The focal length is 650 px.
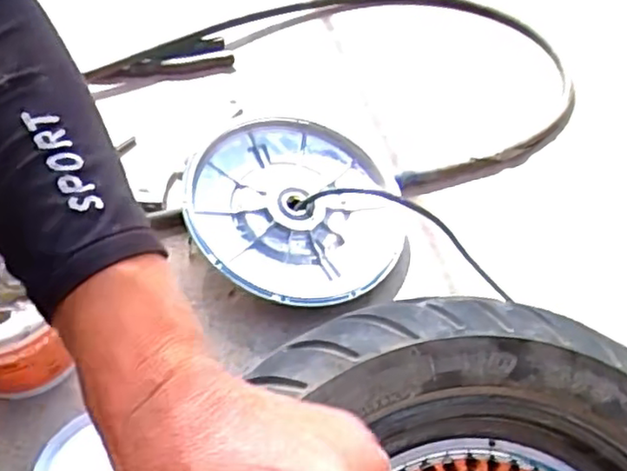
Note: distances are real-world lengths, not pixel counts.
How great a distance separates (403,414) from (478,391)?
4.4 centimetres

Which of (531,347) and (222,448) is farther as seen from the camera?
(531,347)

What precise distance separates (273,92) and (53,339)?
0.523 m

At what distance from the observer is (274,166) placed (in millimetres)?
696

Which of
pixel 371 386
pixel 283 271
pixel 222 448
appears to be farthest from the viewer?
pixel 283 271

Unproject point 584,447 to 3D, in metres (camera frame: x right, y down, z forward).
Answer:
(0.155, 0.121, 0.374)

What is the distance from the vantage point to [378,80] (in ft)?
3.345

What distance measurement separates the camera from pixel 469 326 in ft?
1.195

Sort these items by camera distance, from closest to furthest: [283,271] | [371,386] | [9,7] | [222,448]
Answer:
[222,448] < [9,7] < [371,386] < [283,271]

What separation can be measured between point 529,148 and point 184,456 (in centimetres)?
67.3

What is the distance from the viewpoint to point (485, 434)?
37.9 cm

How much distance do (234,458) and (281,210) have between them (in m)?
0.443

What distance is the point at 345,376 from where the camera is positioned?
34.3cm

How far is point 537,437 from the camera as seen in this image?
37.9 centimetres

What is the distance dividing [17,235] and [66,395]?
1.146 ft

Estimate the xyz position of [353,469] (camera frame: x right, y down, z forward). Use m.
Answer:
(0.013, 0.080, 0.223)

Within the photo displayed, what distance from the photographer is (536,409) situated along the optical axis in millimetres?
364

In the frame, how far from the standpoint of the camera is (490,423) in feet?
1.242

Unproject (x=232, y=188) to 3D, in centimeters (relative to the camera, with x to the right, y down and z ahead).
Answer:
(-8.2, -4.8, 65.6)

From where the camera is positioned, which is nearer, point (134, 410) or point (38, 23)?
point (134, 410)

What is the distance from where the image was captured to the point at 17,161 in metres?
0.234

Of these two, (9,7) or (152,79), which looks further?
(152,79)

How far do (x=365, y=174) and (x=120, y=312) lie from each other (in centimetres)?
51.1
